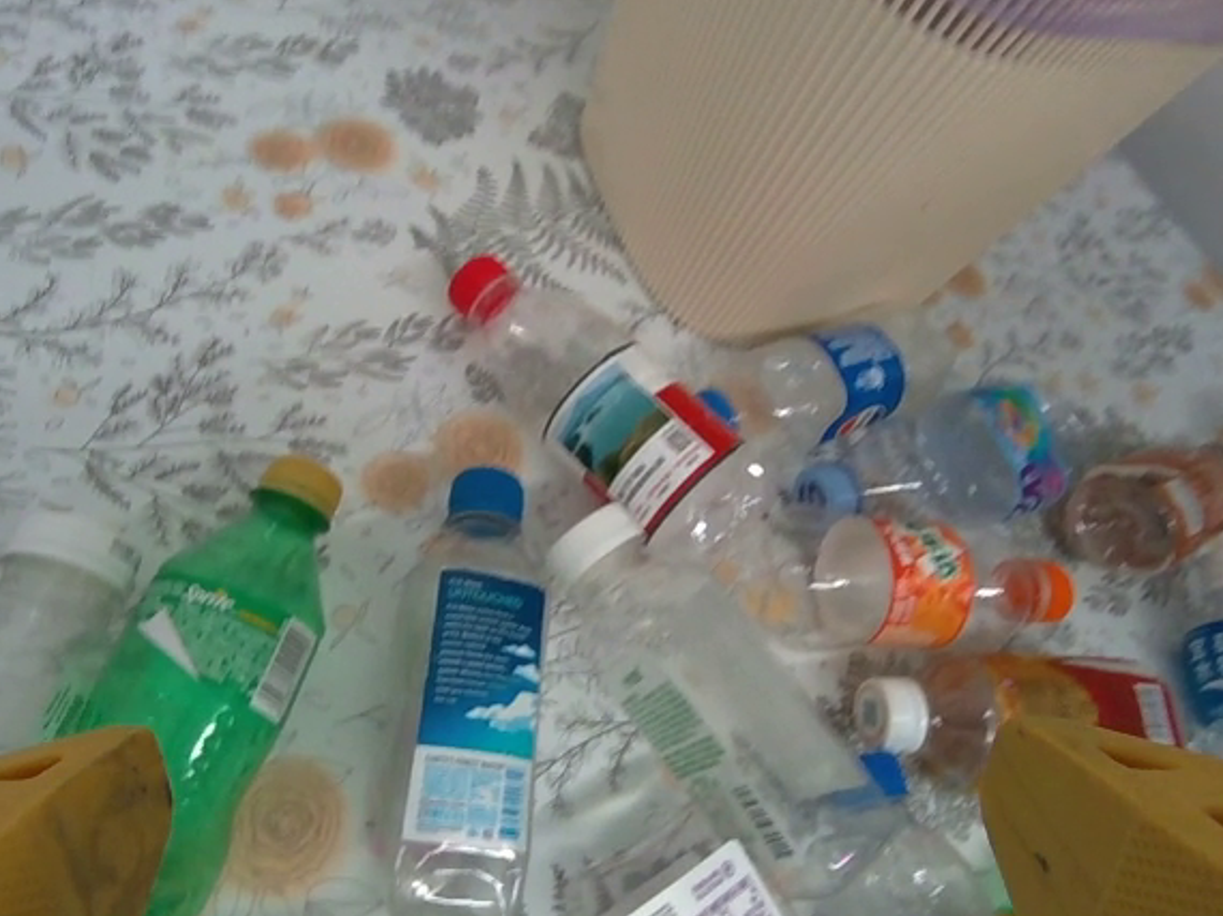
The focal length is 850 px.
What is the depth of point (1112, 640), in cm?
44.3
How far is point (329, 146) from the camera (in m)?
0.453
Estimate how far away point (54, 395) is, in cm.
34.9
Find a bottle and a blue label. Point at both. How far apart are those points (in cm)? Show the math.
Bottle: pixel (207, 670), depth ≈ 25.9 cm
Blue label: pixel (863, 355), depth ≈ 41.1 cm
Offset in the image plane ≈ 28.1 cm
Depth offset = 41.1 - 25.9 = 15.2 cm
Total distance = √(offset in the image plane² + depth offset²) = √(28.1² + 15.2²) = 31.9 cm
